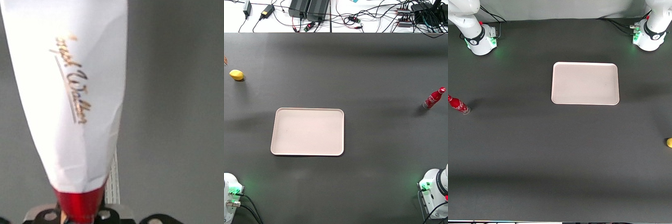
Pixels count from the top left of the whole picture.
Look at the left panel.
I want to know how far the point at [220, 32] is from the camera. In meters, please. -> 0.508 meters from the camera.
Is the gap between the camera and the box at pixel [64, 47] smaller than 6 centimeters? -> No
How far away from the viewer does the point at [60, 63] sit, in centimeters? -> Its depth is about 9.9 centimeters.
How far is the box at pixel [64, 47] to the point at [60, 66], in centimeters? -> Best guess: 0.6 centimeters.
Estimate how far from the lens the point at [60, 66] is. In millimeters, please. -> 100 millimeters, roughly.
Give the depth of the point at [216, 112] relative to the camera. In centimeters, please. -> 54.0 centimeters, roughly.
